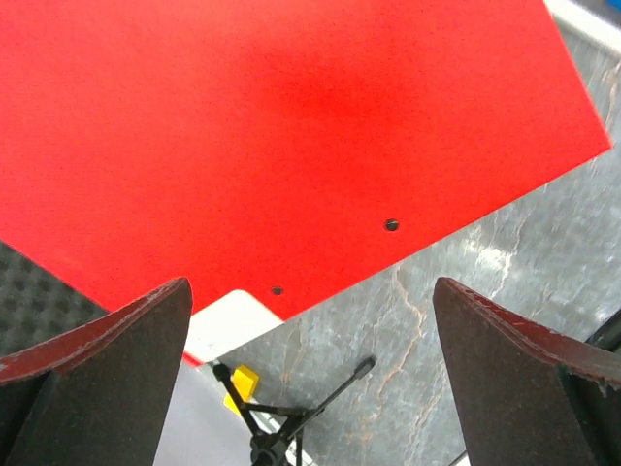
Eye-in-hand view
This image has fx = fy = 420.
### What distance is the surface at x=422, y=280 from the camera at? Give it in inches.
Looks like 14.3in.

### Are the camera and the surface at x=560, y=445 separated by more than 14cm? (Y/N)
N

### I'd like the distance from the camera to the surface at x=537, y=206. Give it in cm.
Roughly 31.6cm.

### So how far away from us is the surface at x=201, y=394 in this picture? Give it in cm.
Roughly 50.2cm.

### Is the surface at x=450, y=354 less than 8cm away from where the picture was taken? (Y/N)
N

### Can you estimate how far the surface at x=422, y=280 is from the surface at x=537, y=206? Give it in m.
About 0.108m.

